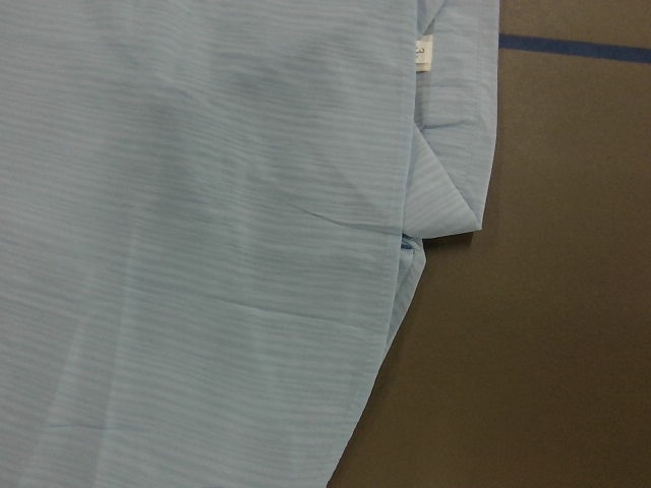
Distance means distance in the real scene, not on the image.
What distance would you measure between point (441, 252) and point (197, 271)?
14.4 cm

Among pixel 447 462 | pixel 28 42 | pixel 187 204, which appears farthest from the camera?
pixel 28 42

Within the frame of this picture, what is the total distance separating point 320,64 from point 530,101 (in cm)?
13.1

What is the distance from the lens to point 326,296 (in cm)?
27.0

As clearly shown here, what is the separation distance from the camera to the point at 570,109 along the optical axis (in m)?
0.285

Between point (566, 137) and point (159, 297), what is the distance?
0.854 ft

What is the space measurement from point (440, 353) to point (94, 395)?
0.198 metres

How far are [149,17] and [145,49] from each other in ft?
0.072

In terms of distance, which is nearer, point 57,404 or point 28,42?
point 57,404

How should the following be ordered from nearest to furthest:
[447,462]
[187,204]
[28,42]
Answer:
[447,462], [187,204], [28,42]

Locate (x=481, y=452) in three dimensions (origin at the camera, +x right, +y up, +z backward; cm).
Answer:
(8.3, -11.4, -25.3)

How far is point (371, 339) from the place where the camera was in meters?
0.266

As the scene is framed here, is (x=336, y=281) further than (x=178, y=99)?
No

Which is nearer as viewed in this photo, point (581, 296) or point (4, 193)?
point (581, 296)

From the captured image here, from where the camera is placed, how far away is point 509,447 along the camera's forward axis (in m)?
0.253

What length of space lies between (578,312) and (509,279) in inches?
1.64

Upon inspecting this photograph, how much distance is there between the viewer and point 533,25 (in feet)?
0.972

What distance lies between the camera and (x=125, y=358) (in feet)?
0.888

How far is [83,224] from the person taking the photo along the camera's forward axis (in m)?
0.287

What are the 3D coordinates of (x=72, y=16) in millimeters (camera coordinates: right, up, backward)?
(-168, 149, -309)

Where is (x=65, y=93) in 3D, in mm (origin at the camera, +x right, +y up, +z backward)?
(-168, 97, -303)

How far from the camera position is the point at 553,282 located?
0.268 m

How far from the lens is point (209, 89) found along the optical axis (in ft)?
0.972
